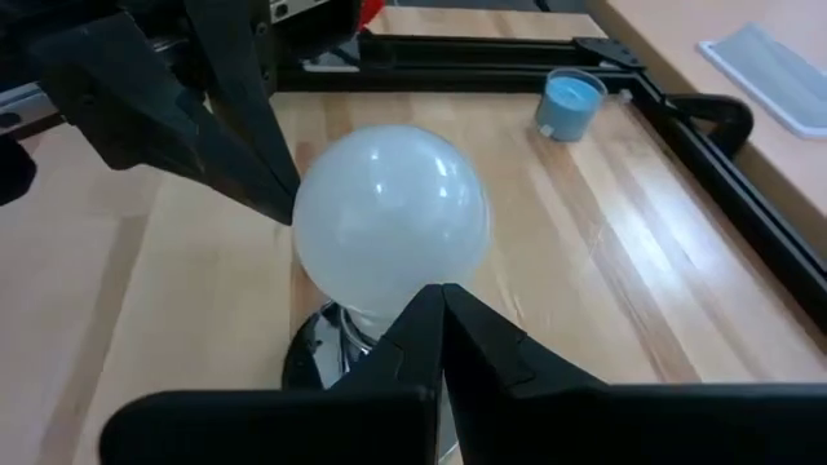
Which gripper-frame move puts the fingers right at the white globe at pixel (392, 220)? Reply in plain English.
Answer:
It needs 16 mm left, 17 mm up and 15 mm forward.
